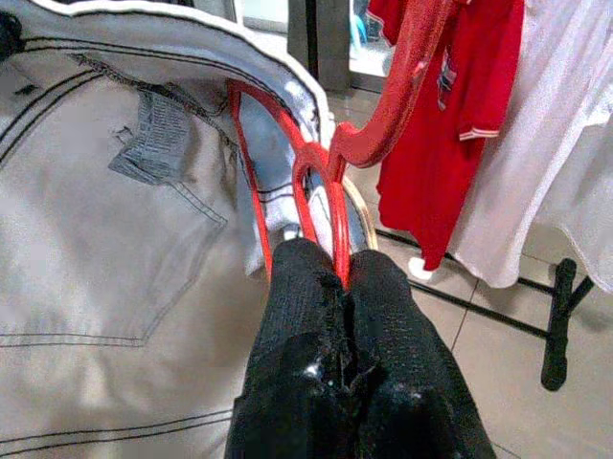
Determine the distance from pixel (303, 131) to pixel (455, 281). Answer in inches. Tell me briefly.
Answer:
Straight-line distance, pixel (303, 131) to pixel (455, 281): 39.6 inches.
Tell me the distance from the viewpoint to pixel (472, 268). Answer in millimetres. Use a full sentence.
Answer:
The depth of pixel (472, 268) is 840 millimetres.
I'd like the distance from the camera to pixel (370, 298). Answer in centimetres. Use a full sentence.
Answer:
The depth of pixel (370, 298) is 6.9 centimetres.
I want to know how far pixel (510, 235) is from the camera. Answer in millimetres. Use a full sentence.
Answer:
The distance from the camera to pixel (510, 235) is 707 millimetres.
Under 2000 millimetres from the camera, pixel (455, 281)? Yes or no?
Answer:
yes
